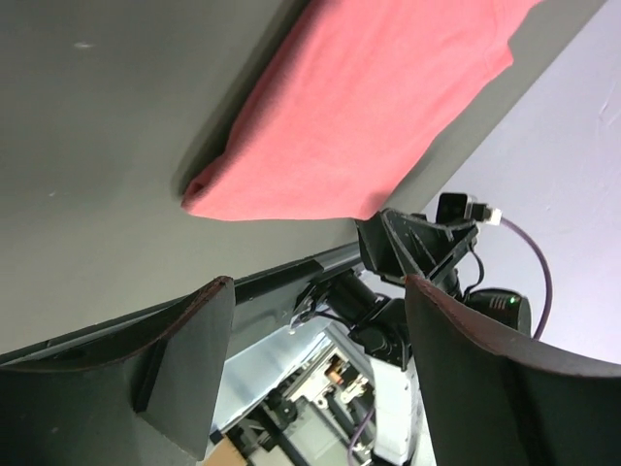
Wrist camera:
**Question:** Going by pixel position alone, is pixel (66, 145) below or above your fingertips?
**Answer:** In the picture, pixel (66, 145) is above the fingertips.

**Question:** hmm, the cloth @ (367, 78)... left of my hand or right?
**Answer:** From what I can see, right.

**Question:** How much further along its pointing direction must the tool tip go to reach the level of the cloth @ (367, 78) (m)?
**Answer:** Something like 0.105 metres.

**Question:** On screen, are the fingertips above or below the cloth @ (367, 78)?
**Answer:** In the photo, the fingertips are below the cloth @ (367, 78).

